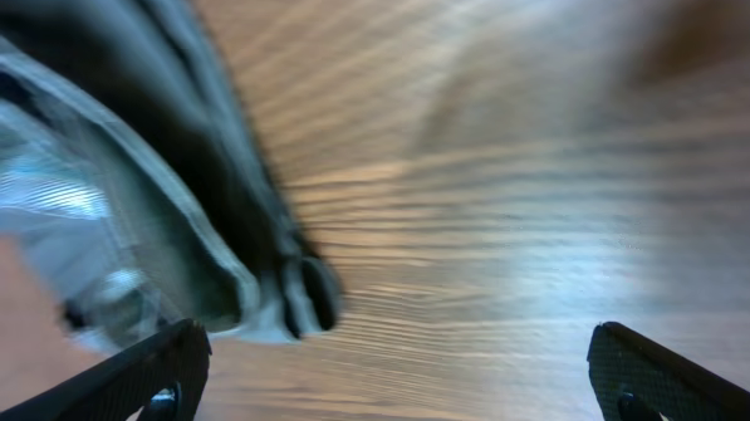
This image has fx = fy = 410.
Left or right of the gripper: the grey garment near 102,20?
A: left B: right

A: left

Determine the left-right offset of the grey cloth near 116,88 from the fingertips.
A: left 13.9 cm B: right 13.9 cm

A: left 13.9 cm

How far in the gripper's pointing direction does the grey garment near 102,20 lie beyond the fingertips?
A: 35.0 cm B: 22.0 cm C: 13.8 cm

C: 13.8 cm

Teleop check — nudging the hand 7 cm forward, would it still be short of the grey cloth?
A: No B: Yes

B: Yes

